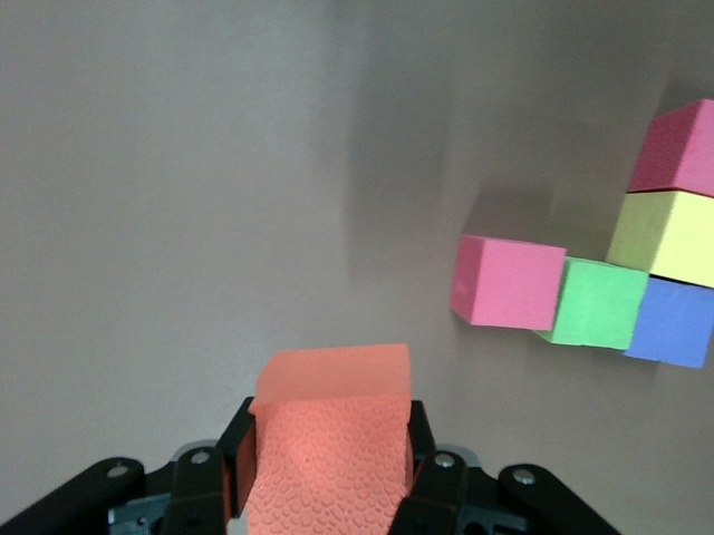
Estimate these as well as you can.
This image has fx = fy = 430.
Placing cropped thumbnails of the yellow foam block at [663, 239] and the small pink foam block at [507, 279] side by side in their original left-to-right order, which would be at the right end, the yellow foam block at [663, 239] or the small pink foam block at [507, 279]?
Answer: the yellow foam block
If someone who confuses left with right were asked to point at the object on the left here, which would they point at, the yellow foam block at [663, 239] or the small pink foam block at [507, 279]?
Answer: the yellow foam block
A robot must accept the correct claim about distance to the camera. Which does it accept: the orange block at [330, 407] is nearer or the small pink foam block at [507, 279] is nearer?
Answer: the orange block is nearer
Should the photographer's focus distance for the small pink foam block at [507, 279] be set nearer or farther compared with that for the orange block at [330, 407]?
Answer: farther
